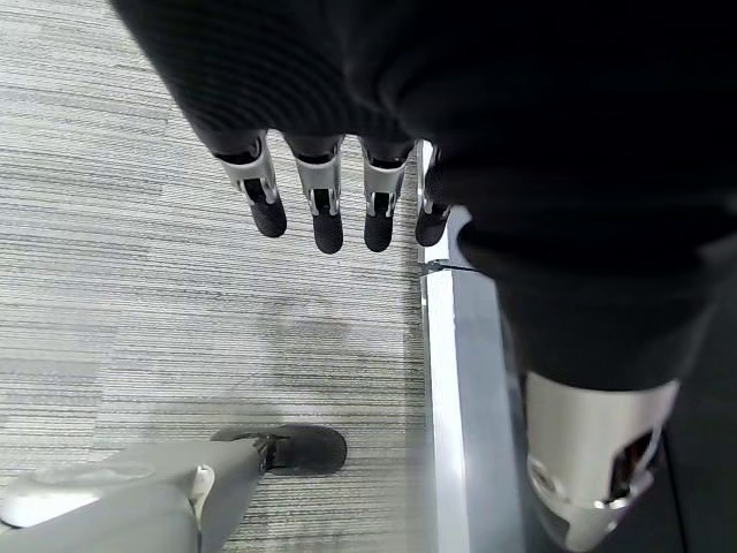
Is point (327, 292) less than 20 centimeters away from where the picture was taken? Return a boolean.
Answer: False
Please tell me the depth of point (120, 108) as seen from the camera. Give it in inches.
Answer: 22 inches.
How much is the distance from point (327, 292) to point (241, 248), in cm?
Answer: Roughly 14 centimeters.
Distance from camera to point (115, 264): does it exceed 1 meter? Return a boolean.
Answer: False
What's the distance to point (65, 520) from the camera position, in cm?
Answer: Point (65, 520) sits about 11 centimeters away.
